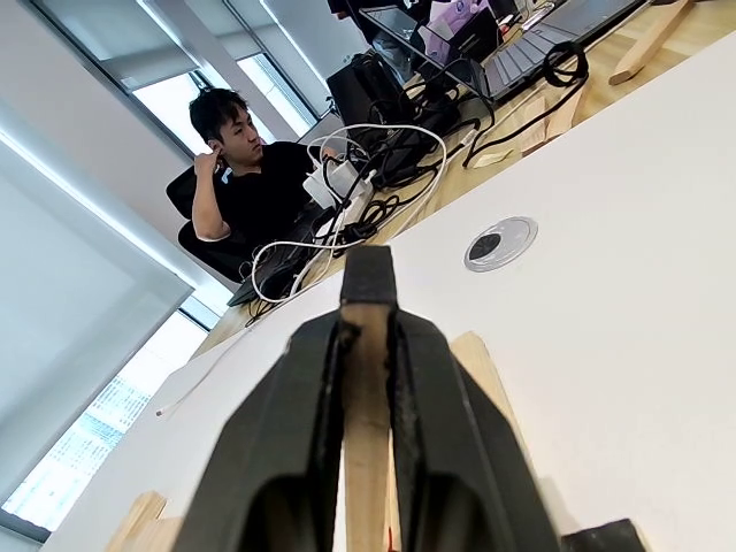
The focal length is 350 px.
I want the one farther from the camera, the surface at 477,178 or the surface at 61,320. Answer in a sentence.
That would be the surface at 61,320.

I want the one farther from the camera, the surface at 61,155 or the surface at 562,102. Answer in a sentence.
That would be the surface at 61,155.

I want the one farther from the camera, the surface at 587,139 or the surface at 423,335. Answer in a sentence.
That would be the surface at 587,139.

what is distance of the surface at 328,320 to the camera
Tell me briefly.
3.4 in, roughly.

